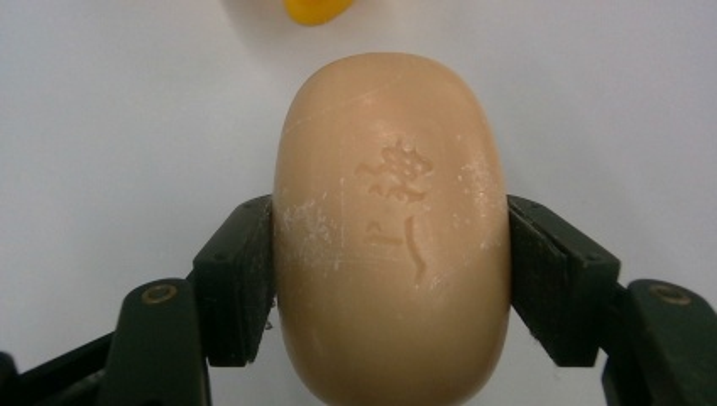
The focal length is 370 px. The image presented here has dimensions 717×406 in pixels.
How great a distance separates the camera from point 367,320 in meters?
0.075

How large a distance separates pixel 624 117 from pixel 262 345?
7.68 inches

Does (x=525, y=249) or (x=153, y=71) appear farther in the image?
(x=153, y=71)

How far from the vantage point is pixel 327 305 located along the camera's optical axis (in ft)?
0.256

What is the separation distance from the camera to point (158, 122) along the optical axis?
6.55 inches

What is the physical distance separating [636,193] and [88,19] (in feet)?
0.893

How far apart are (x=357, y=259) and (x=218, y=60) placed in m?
0.143

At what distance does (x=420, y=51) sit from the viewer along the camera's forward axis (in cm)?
17.9

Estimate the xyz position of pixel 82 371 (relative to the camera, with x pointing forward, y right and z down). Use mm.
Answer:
(61, -46, 28)

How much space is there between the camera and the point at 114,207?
0.157 m

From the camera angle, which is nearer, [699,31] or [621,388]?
[621,388]

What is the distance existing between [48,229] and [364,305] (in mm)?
154

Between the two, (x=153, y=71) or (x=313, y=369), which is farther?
(x=153, y=71)

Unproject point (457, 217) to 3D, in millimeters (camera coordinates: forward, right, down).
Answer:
(80, 22, 3)

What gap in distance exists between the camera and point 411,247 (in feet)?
0.250

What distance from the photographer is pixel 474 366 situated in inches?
3.15

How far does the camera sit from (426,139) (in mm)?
83

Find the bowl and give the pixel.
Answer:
(317, 10)
